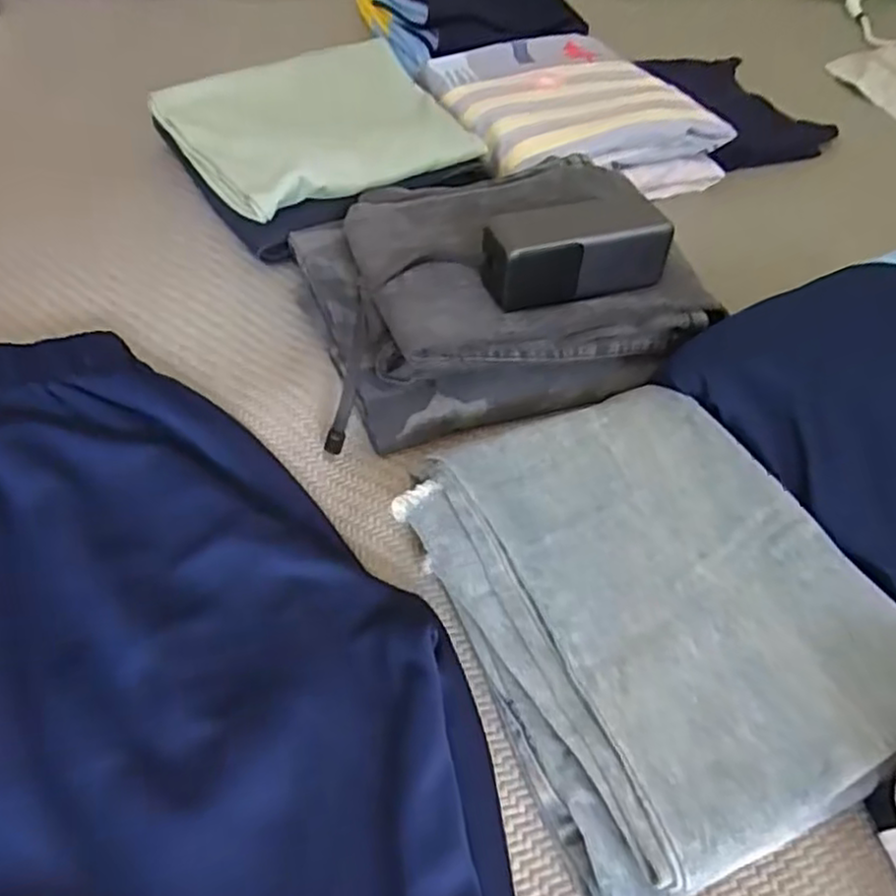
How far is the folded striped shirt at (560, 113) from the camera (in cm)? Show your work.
Edge pixels: (422, 73), (735, 135)
Physical size ~ 35.6 cm
Apparent size = sqrt((735 - 422)**2 + (135 - 73)**2) = 319 px
Focal length ~ 720 px
Distance from the camera = focal length * physical size / apparent size = 720 * 35.6 / 319 = 80.4 cm
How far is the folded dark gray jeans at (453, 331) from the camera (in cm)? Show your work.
Edge pixels: (329, 350), (687, 259)
Physical size ~ 29.5 cm
Apparent size = sqrt((687 - 329)**2 + (350 - 259)**2) = 369 px
Distance from the camera = focal length * physical size / apparent size = 720 * 29.5 / 369 = 57.6 cm
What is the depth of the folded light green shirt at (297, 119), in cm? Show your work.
Edge pixels: (148, 100), (486, 153)
Physical size ~ 33.3 cm
Apparent size = sqrt((486 - 148)**2 + (153 - 100)**2) = 342 px
Distance from the camera = focal length * physical size / apparent size = 720 * 33.3 / 342 = 70.1 cm
